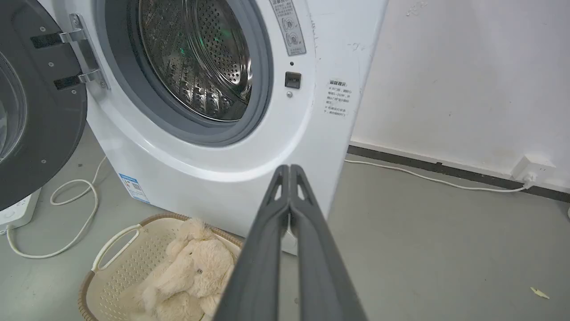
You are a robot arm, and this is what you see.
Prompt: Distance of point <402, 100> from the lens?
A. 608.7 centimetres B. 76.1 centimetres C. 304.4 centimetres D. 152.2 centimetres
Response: B. 76.1 centimetres

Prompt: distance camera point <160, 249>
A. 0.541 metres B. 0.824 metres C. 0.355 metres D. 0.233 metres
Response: A. 0.541 metres

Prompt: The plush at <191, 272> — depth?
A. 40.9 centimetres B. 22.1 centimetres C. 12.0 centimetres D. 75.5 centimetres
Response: A. 40.9 centimetres

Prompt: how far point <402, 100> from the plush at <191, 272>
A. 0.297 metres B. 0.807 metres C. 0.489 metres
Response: B. 0.807 metres

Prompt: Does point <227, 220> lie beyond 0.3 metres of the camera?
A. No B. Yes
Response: B. Yes

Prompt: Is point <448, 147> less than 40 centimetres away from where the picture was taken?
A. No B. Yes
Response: A. No

